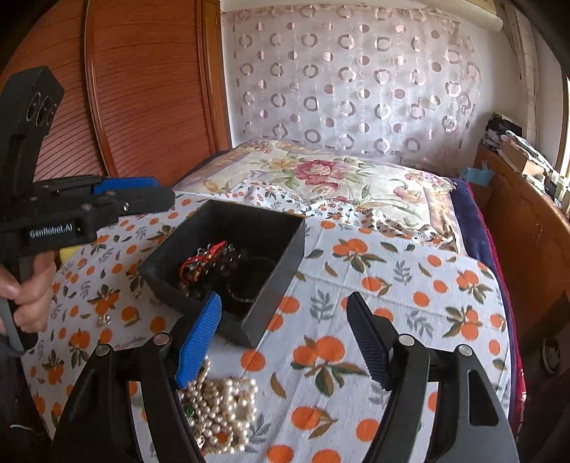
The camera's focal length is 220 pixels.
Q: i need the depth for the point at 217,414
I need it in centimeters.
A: approximately 11.8 centimeters
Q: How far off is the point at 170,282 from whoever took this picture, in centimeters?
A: approximately 21.9 centimeters
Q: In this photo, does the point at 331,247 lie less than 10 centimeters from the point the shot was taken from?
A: no
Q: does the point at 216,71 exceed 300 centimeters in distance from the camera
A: no
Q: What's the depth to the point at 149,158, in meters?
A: approximately 0.850 meters
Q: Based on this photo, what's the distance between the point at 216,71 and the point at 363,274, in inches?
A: approximately 88.7 inches
